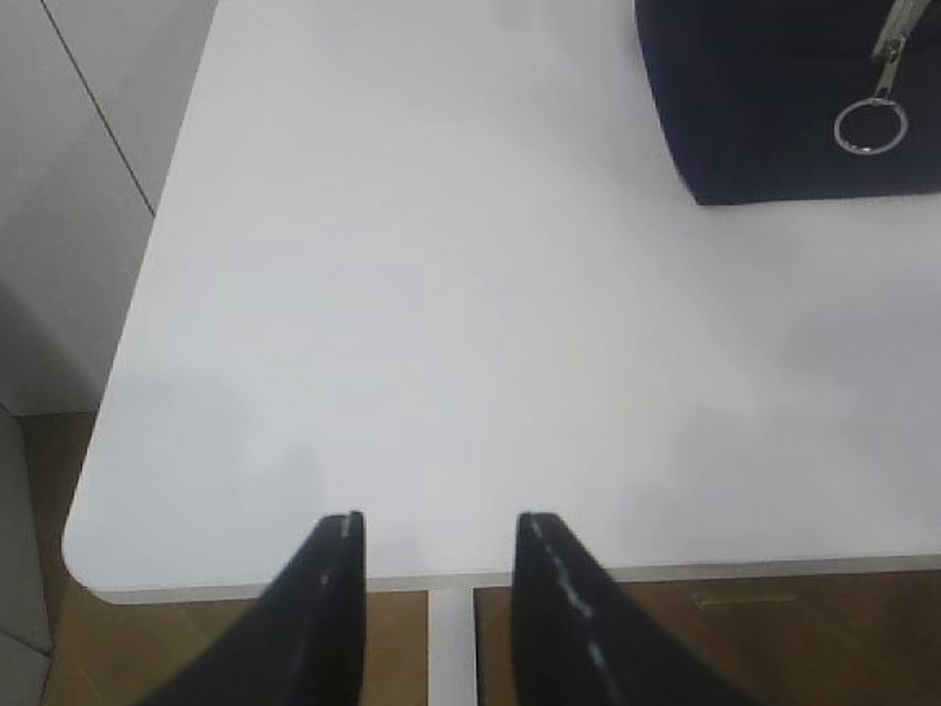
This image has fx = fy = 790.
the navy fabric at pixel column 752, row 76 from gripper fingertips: 32.6 cm
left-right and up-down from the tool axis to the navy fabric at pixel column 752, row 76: right by 14.3 cm and up by 6.6 cm
